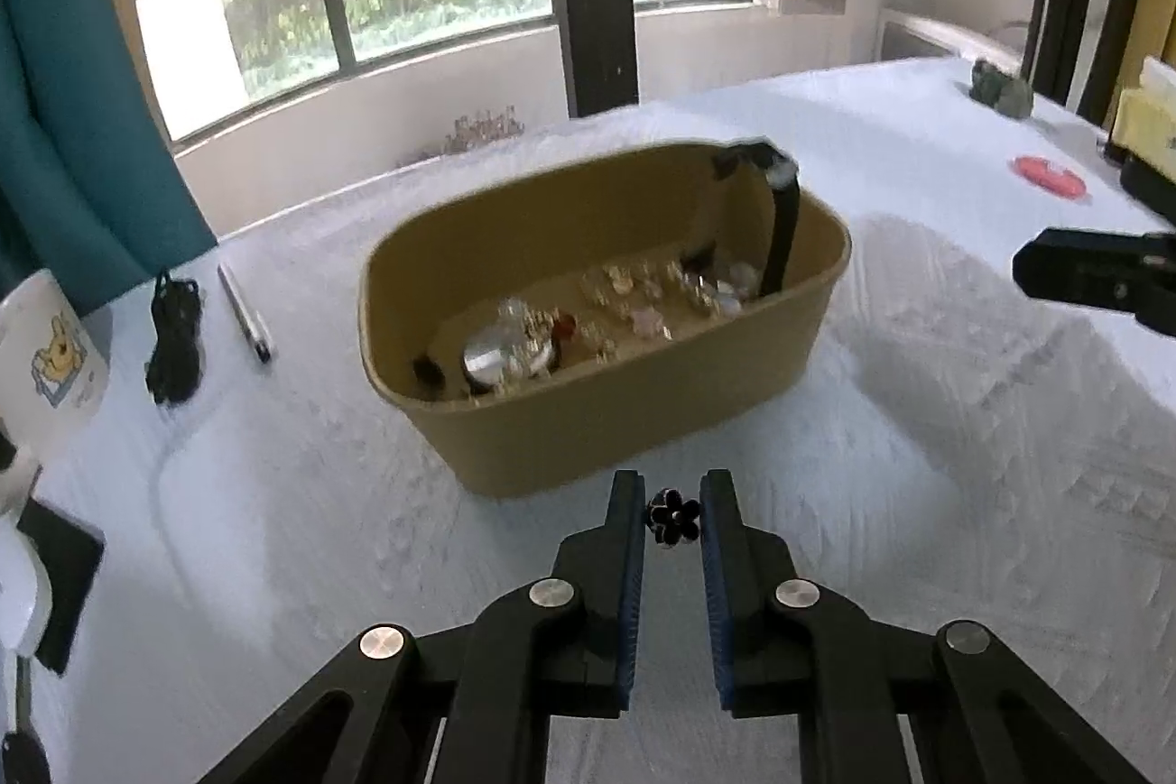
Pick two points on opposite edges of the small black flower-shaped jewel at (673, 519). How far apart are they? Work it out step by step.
True span ~ 1.4 cm
Opposite edges: (673, 488), (673, 547)
Span in pixels = 547 - 488 = 59 px
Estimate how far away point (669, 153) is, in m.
0.23
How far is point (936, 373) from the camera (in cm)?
20.4
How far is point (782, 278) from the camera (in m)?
0.22
